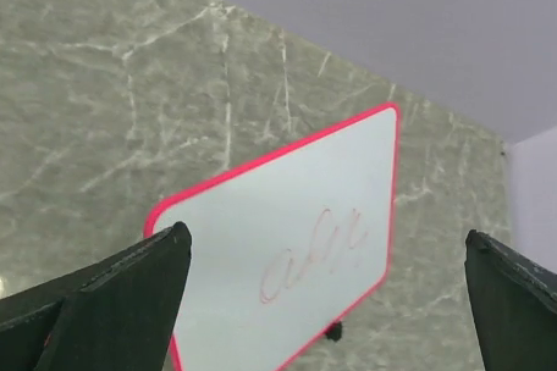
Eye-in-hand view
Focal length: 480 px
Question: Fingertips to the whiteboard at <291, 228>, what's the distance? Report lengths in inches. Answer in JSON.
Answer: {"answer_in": 14.2}

